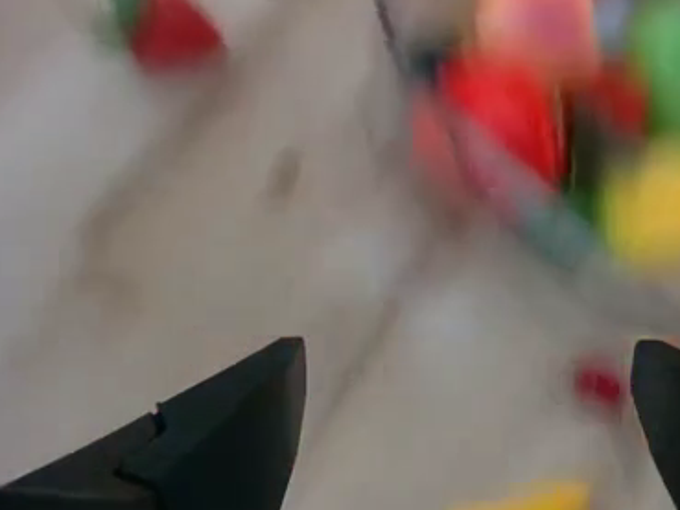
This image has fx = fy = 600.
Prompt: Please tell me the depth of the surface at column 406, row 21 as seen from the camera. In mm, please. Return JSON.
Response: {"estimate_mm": 257}

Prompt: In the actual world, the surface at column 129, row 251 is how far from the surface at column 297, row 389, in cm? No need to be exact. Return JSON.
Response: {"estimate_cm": 16}

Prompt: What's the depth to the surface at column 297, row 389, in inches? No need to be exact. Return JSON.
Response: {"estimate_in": 4}

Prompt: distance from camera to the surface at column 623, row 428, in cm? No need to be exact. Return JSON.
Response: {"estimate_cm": 26}

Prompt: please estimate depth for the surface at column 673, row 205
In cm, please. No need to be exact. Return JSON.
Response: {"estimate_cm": 22}

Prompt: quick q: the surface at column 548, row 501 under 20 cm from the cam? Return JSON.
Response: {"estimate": false}

